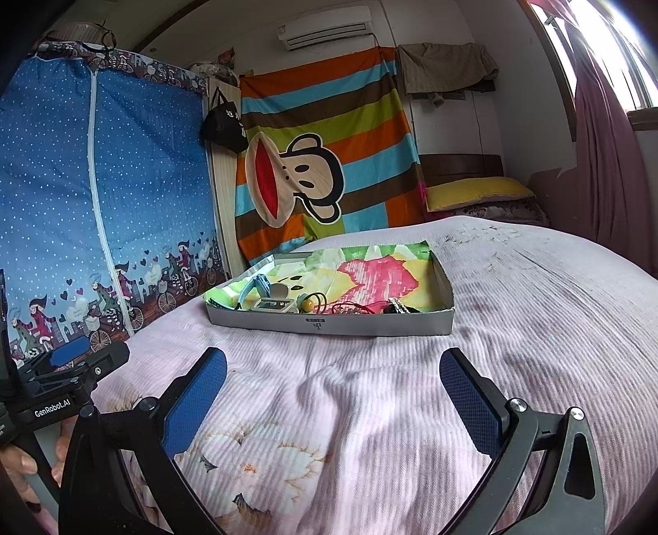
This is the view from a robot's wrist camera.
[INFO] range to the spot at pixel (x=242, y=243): 158 cm
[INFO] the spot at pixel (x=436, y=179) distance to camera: 158 cm
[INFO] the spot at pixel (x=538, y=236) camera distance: 40 cm
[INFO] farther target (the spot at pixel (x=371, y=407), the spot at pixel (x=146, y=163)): The spot at pixel (x=146, y=163)
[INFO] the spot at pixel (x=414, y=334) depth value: 28 cm
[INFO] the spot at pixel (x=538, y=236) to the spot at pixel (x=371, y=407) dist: 50 cm
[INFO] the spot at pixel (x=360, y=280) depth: 45 cm
